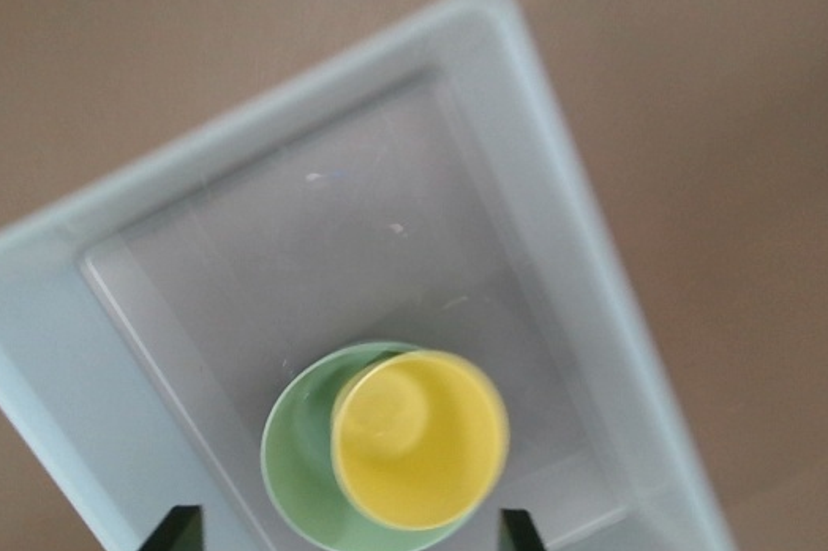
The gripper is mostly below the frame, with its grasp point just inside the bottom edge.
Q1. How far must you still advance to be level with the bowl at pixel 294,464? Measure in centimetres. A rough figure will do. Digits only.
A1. 17

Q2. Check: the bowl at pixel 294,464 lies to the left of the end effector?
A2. Yes

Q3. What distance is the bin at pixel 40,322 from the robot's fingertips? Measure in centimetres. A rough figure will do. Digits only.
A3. 19

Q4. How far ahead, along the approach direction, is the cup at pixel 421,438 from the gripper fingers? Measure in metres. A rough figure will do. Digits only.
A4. 0.16

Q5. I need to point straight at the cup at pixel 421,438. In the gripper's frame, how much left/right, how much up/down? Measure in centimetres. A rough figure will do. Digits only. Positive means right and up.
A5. [3, -3]

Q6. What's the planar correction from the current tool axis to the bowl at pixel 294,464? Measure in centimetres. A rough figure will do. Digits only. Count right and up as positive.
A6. [-4, -5]

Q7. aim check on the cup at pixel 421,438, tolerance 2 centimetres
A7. No

